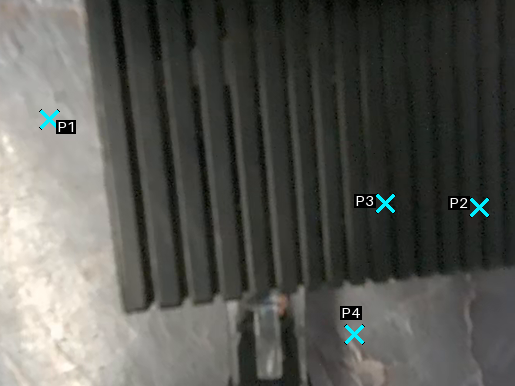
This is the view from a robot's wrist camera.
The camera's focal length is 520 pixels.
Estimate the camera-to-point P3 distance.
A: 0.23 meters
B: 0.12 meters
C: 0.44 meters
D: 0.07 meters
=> D
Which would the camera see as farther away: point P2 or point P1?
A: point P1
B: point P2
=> A
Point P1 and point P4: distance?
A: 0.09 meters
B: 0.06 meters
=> B
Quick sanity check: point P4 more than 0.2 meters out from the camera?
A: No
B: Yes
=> A
